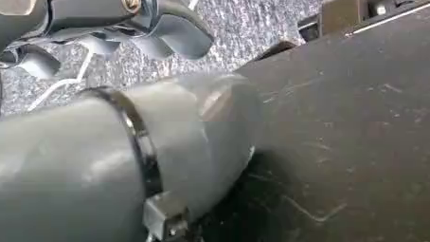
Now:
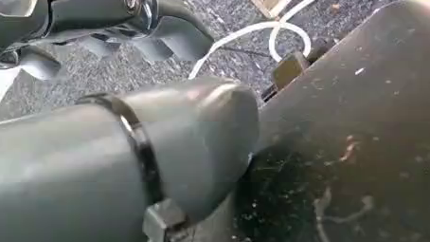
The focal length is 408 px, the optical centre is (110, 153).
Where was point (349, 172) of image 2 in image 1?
out of view
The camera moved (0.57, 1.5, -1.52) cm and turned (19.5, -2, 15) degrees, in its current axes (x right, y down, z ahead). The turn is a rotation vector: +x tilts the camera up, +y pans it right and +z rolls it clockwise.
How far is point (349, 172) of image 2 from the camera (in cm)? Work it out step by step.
In image 1: out of view, so can't triangulate
Estimated depth ≈ 4.6 cm
